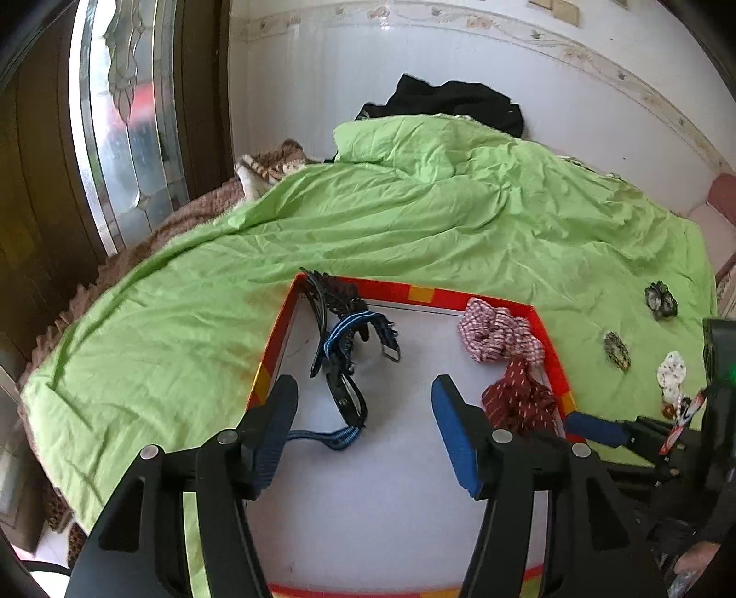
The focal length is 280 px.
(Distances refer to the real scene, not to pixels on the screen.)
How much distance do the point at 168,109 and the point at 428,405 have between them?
97.8 centimetres

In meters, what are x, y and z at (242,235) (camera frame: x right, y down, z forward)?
(-0.165, -0.096, 0.344)

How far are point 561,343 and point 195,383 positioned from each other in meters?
0.39

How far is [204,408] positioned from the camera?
0.588ft

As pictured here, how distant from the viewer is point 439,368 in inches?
9.28

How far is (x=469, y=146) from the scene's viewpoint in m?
0.50

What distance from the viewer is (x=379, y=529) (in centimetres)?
13.7

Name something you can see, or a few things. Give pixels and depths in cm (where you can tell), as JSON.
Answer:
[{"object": "beaded bracelet", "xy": [617, 350]}, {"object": "dark red scrunchie", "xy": [520, 400], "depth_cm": 18.4}, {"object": "sheet", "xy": [414, 220], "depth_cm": 42.3}, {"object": "shallow red-rimmed box", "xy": [416, 294], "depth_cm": 28.2}, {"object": "red-checked scrunchie", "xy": [499, 333], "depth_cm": 23.4}, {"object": "white patterned scrunchie", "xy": [672, 375]}]

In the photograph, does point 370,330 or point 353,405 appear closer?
point 353,405

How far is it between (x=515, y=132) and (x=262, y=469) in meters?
0.79

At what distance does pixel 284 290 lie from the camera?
0.28 meters

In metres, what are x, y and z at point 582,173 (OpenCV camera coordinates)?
(0.473, -0.293, 0.430)

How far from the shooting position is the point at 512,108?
0.53 metres

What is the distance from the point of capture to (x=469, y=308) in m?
0.27

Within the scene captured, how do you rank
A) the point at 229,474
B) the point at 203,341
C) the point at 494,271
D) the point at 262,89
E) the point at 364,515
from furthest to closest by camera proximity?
the point at 262,89, the point at 494,271, the point at 203,341, the point at 364,515, the point at 229,474

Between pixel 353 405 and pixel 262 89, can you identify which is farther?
pixel 262 89

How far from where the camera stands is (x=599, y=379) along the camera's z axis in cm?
24.3

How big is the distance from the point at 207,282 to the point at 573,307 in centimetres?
48.1
